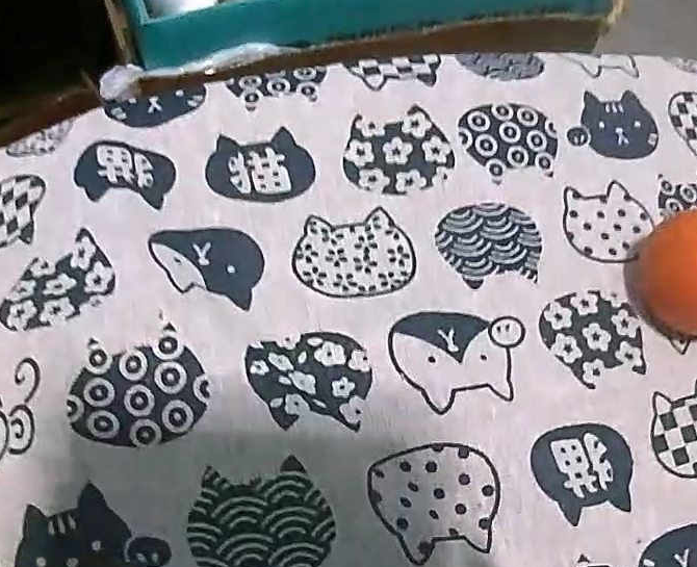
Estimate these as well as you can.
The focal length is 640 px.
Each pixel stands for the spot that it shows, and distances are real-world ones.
How far is pixel (584,93) located from pixel (114,246)? Roughly is fine. Use a full sentence.
From pixel (584,93) to pixel (114,246) it is 20 centimetres.
nearer the camera? pixel (616,140) or pixel (114,246)
Use a full sentence.
Pixel (616,140) and pixel (114,246) differ in depth, and the closer of them is pixel (114,246).
What's the range from the camera to pixel (342,385)? Roughly is fine. Use a full sentence.
The scene depth at pixel (342,385) is 19 centimetres.
Determine the distance from pixel (616,539) to pixel (397,382). Roughly is fine. Use a full sentence.
A straight line from pixel (616,539) to pixel (397,382) would be 8 centimetres long.
